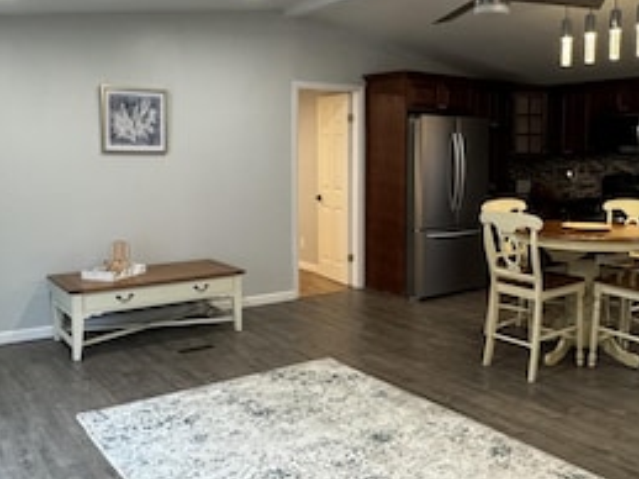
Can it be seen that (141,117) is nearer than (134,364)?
No

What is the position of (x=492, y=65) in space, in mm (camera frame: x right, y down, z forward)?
(1837, -1839, 6601)

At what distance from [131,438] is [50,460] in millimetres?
363

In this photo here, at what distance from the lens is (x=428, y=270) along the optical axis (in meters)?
6.20

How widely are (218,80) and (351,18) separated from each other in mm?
1318

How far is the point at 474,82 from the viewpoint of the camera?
21.3 ft

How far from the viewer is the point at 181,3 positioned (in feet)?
15.9

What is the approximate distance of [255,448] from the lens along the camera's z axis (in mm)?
3204

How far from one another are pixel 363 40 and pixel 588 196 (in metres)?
2.96

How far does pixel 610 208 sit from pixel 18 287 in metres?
4.55

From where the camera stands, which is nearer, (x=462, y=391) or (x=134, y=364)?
(x=462, y=391)

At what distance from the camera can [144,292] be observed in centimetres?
483

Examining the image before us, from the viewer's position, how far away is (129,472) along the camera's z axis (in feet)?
9.93

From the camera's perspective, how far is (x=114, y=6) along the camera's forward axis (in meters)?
4.76

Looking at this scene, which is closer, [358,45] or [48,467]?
[48,467]

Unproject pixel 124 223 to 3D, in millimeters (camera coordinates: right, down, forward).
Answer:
(-1533, -146, 5441)

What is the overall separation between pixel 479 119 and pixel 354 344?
2.83m

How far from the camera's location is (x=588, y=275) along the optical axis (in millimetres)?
4159

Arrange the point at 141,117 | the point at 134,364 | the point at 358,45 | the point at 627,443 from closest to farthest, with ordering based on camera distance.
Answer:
the point at 627,443 < the point at 134,364 < the point at 141,117 < the point at 358,45

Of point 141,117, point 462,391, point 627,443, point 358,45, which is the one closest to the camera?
point 627,443

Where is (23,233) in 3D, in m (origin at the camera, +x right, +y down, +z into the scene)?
(-2.15, -0.06, 5.08)

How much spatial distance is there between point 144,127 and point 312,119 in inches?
104

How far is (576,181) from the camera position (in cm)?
700
